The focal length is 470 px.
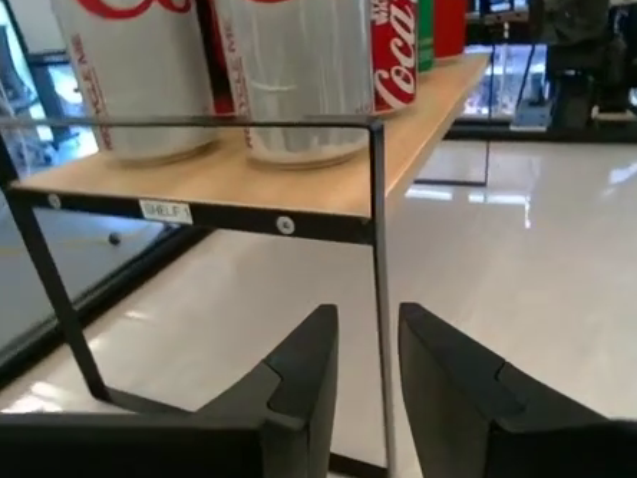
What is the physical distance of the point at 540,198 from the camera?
1.656 feet

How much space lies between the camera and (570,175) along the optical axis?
547 mm

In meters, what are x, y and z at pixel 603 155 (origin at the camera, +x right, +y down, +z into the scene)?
(0.368, -0.107, 0.596)

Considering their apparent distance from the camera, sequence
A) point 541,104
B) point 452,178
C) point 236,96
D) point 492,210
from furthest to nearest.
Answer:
point 541,104 > point 452,178 > point 492,210 > point 236,96

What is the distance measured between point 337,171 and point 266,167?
0.122ft

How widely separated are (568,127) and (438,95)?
42.8 cm

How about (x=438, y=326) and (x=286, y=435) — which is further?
(x=438, y=326)

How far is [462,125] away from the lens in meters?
0.723

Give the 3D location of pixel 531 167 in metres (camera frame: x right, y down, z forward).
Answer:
(0.271, -0.091, 0.588)

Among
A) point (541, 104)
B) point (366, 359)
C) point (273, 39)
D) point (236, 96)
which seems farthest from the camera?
point (541, 104)

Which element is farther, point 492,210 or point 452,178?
point 452,178

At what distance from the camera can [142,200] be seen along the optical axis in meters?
0.207

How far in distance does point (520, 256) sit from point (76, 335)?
0.352 metres

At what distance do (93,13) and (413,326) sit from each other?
0.196 metres

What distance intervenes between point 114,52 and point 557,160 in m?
0.558

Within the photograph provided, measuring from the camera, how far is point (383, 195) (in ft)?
0.548

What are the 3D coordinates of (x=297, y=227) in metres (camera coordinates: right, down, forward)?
(-0.008, -0.004, 0.177)

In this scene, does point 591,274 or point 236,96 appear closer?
point 236,96

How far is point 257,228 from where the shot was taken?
18.5 centimetres

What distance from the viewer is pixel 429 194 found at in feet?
1.787

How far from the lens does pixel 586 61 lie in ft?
1.942

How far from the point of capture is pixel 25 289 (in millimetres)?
2248

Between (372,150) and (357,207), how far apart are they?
0.024 meters
